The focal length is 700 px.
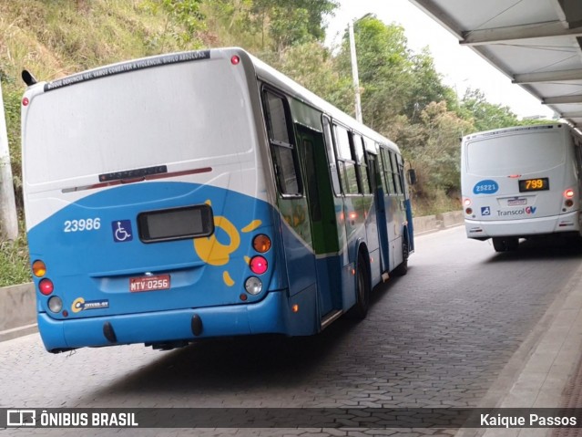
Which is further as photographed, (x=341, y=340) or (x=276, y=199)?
(x=341, y=340)

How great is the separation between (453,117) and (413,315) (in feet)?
106

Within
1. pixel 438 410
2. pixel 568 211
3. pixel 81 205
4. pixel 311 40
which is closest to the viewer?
pixel 438 410

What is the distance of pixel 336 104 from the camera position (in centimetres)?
3287

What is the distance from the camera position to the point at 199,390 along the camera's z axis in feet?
21.6

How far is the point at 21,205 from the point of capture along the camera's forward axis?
16.0m

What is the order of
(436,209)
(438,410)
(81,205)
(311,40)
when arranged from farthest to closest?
(436,209)
(311,40)
(81,205)
(438,410)

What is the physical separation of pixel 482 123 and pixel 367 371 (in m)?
52.7

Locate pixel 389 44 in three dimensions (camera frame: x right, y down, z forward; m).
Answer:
(6.00, -10.61, 42.93)

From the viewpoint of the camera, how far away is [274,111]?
6.70 m

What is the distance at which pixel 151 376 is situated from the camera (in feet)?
24.2

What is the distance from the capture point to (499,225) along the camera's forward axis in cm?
1654

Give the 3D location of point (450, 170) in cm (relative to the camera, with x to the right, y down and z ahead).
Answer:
(908, -275, 4012)

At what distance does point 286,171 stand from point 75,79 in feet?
7.05

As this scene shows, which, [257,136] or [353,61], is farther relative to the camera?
[353,61]

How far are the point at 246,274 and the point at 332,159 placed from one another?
2.86 meters

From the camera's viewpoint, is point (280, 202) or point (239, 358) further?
point (239, 358)

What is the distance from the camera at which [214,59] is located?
244 inches

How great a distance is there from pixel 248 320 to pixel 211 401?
2.60 ft

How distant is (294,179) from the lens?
6937 mm

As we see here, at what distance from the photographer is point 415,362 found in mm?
7128

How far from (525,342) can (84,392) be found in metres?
4.68

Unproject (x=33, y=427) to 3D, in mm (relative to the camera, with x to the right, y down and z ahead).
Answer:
(-2130, 1723, 5818)
